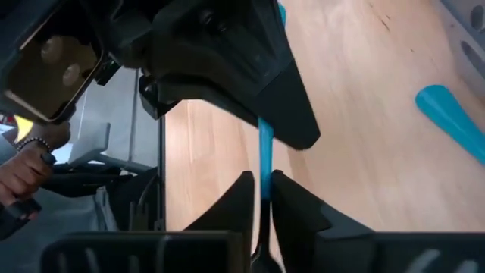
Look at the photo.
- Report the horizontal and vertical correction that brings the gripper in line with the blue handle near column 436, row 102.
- Right: 11.5 centimeters, up: 2.1 centimeters.
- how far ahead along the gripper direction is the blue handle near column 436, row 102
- 5.9 centimeters.
